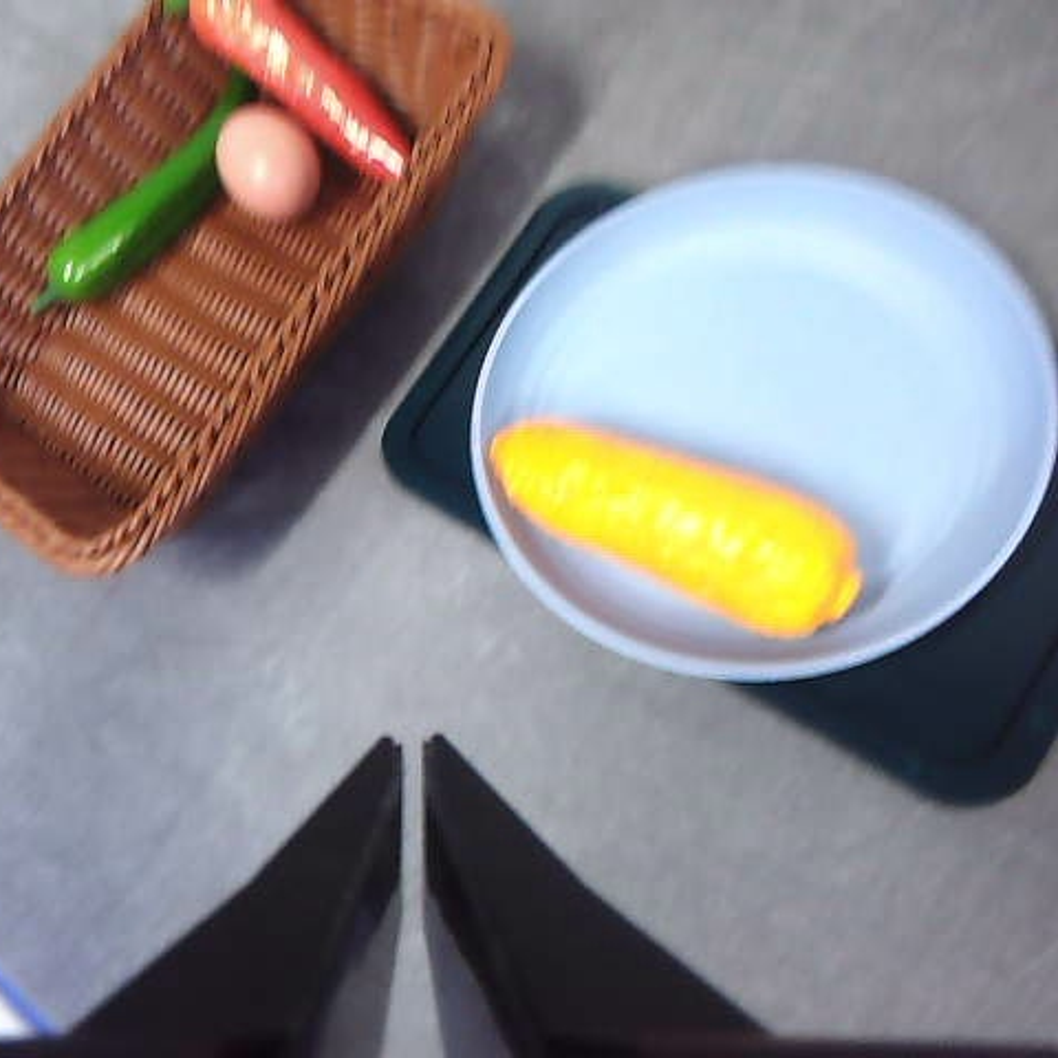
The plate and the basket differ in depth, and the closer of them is the plate.
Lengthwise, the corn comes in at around 13.3 centimeters.
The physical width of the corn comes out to 4.3 centimeters.
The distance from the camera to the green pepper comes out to 47.2 centimeters.
